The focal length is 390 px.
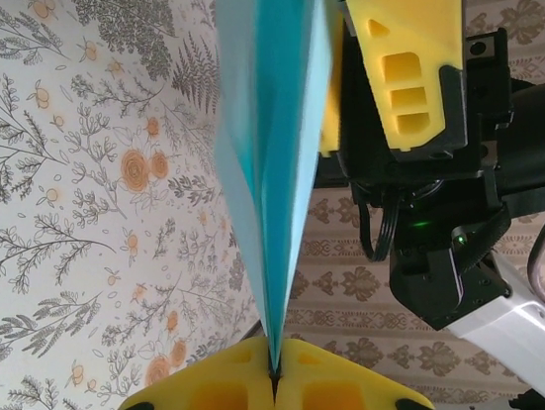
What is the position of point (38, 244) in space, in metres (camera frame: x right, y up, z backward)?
(-0.159, -0.027, -0.257)

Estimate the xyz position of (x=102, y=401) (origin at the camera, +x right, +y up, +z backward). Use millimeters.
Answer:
(-138, -159, -303)

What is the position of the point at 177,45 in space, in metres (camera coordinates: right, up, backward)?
(-0.108, 0.182, -0.441)

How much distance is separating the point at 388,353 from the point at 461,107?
68.7cm

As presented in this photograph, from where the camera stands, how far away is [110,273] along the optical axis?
0.321 metres

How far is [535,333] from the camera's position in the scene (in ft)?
0.875

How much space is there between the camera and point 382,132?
0.159 m

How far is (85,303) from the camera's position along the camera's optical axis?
0.293 metres

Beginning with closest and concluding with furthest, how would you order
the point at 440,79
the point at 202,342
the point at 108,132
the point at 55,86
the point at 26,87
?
the point at 440,79
the point at 26,87
the point at 55,86
the point at 108,132
the point at 202,342

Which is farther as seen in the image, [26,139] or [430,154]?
[26,139]

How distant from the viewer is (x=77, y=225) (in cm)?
29.0

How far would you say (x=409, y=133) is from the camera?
0.426ft

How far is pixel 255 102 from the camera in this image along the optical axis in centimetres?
8.4

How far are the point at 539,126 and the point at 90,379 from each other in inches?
13.61

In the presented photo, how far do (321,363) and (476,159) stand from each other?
0.356 feet

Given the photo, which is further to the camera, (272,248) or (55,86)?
(55,86)

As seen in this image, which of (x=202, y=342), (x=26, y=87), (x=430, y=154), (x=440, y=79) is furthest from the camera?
(x=202, y=342)

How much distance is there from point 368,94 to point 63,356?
268 millimetres

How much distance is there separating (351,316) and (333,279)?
0.078 meters

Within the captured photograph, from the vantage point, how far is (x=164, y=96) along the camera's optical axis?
0.412 meters

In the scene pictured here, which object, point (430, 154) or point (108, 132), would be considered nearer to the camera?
point (430, 154)

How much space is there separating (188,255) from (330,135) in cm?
33.5

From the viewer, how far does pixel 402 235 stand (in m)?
0.247
